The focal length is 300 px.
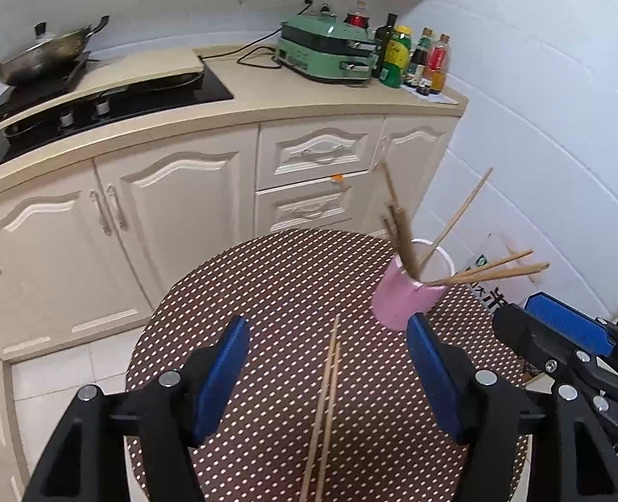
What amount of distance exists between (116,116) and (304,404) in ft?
2.23

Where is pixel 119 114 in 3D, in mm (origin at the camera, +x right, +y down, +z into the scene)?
(-440, -307, 540)

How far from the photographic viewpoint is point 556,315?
117 mm

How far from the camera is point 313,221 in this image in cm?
105.0

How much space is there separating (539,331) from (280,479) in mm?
296

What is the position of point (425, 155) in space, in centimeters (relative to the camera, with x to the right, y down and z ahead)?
(45.3, -37.5, 107.5)

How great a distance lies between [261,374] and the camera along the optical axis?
33.8 cm

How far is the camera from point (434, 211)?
1.27 metres

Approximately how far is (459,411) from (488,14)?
48.79 inches

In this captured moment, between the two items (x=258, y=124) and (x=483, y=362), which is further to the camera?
(x=258, y=124)

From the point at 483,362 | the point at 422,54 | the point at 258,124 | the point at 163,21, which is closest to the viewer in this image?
the point at 483,362

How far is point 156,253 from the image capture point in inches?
31.25

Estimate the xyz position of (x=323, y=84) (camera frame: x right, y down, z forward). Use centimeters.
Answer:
(3.7, -50.3, 81.4)

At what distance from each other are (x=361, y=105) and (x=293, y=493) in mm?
852

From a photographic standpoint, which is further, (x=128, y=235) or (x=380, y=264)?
(x=128, y=235)

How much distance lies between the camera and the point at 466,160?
3.397ft

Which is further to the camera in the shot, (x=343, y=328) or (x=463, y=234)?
(x=463, y=234)

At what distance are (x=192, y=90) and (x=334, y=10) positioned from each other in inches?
30.45

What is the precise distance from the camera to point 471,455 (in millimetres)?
47

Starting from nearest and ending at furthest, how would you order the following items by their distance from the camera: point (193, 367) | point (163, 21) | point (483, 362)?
point (193, 367) < point (483, 362) < point (163, 21)

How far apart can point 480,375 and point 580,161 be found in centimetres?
102.0

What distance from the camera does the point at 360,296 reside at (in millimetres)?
436

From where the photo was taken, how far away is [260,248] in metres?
0.47
